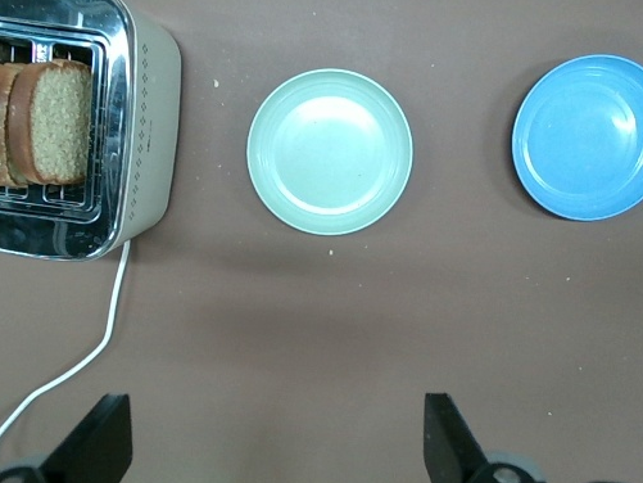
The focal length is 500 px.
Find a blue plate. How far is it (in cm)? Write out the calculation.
Pixel: (593, 132)
Edges: (593, 55), (593, 220)
Apparent size = 220 - 55 = 165 px
Actual size ≈ 19.7 cm
Depth = focal length · actual size / apparent size = 500 · 19.7 / 165 = 59.7 cm
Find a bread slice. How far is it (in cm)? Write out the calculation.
Pixel: (48, 113)
Edges: (49, 62), (49, 183)
Apparent size = 183 - 62 = 121 px
Actual size ≈ 10.0 cm
Depth = focal length · actual size / apparent size = 500 · 10.0 / 121 = 41.3 cm
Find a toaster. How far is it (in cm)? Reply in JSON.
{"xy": [37, 17], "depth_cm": 41.9}
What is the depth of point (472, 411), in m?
0.680
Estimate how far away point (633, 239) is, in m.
0.638
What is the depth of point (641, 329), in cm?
66.0
